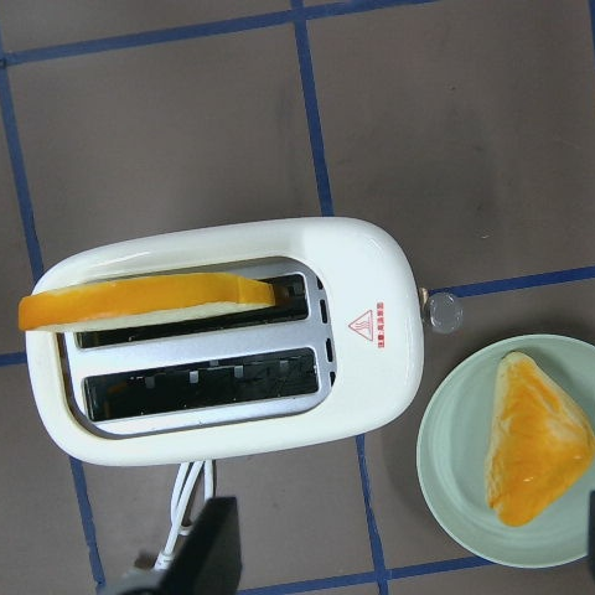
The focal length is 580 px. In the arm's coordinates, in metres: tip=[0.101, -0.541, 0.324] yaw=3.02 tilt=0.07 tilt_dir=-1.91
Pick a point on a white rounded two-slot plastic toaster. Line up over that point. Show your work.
White rounded two-slot plastic toaster: at (378, 384)
Where the gripper would land: (385, 390)
Gap right in the picture ~ -0.003 m
Gap up in the picture ~ 0.003 m
Picture right, in the arm's axes = (cos(yaw), sin(yaw)) = (cos(3.02), sin(3.02)) = (-0.993, 0.121)
Picture up, in the arm's axes = (-sin(yaw), cos(yaw)) = (-0.121, -0.993)
Move = gap right * picture right + gap up * picture up = -0.003 * (-0.993, 0.121) + 0.003 * (-0.121, -0.993) = (0.003, -0.003) m
Target = tip + move = (0.101, -0.541) + (0.003, -0.003) = (0.104, -0.544) m
Length of the move = sqrt(0.003**2 + (-0.003)**2) = 0.004 m
Lined up to begin with (within 0.02 m)? 0.004 < 0.02, so yes
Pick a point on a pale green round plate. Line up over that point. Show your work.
Pale green round plate: at (450, 472)
Where the gripper would land: (385, 390)
Gap right in the picture ~ 0.061 m
Gap up in the picture ~ -0.106 m
Picture right, in the arm's axes = (cos(yaw), sin(yaw)) = (cos(3.02), sin(3.02)) = (-0.993, 0.121)
Picture up, in the arm's axes = (-sin(yaw), cos(yaw)) = (-0.121, -0.993)
Move = gap right * picture right + gap up * picture up = 0.061 * (-0.993, 0.121) + (-0.106) * (-0.121, -0.993) = (-0.048, 0.113) m
Target = tip + move = (0.101, -0.541) + (-0.048, 0.113) = (0.053, -0.428) m
Length of the move = sqrt((-0.048)**2 + 0.113**2) = 0.123 m
Lined up to begin with (within 0.02 m)? 0.123 >= 0.02, so no
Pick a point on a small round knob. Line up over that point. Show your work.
Small round knob: at (443, 312)
Where the gripper would land: (385, 390)
Gap right in the picture ~ 0.036 m
Gap up in the picture ~ 0.041 m
Picture right, in the arm's axes = (cos(yaw), sin(yaw)) = (cos(3.02), sin(3.02)) = (-0.993, 0.121)
Picture up, in the arm's axes = (-sin(yaw), cos(yaw)) = (-0.121, -0.993)
Move = gap right * picture right + gap up * picture up = 0.036 * (-0.993, 0.121) + 0.041 * (-0.121, -0.993) = (-0.041, -0.036) m
Target = tip + move = (0.101, -0.541) + (-0.041, -0.036) = (0.060, -0.577) m
Length of the move = sqrt((-0.041)**2 + (-0.036)**2) = 0.055 m
Lined up to begin with (within 0.02 m)? 0.055 >= 0.02, so no
